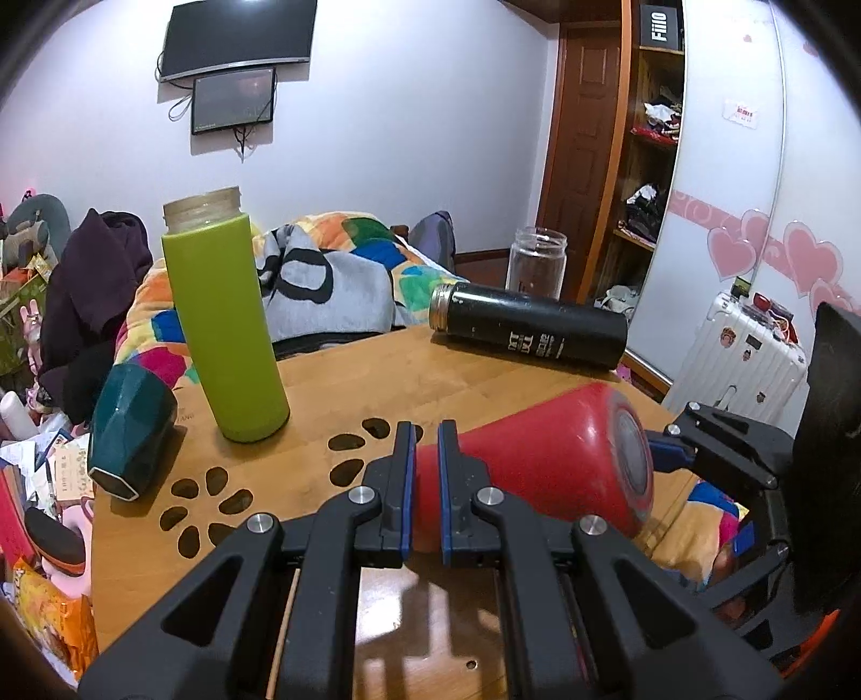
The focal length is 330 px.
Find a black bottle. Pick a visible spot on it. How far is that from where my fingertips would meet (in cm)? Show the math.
Where the fingertips would meet: pixel (430, 434), depth ≈ 13.1 cm
Black bottle: pixel (530, 329), depth ≈ 31.6 cm
Forward = object depth - fingertip depth = 31.6 - 13.1 = 18.5 cm
Right of the fingertips ≈ 9.9 cm
Down from the fingertips ≈ -5.3 cm
Distance = √(forward² + right² + down²) = √(18.5² + 9.9² + (-5.3)²) = 21.6 cm
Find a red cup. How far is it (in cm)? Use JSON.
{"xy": [544, 463], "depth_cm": 9.3}
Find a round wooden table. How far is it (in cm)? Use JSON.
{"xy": [345, 377], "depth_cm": 30.3}
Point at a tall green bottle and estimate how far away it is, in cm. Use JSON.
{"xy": [224, 323], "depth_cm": 17.7}
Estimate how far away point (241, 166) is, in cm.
122.9
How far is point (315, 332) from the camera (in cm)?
42.8
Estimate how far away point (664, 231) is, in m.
1.074
